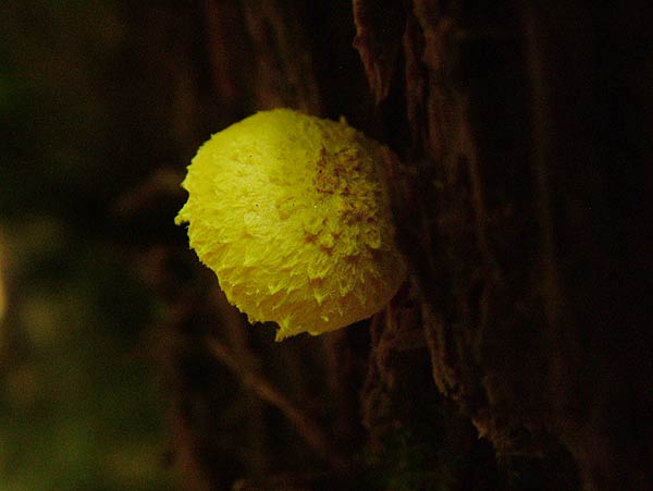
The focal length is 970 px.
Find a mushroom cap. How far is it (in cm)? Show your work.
Pixel: (295, 220)
Endpoints: (225, 129), (367, 316)
Apparent span = sqrt((367 - 225)**2 + (316 - 129)**2) = 235 px
Physical span ~ 2.9 cm
Distance = focal length * physical span / apparent span = 970 * 2.9 / 235 = 12.0 cm
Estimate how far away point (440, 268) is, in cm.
12.1
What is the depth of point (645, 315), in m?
0.104
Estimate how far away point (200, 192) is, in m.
0.122
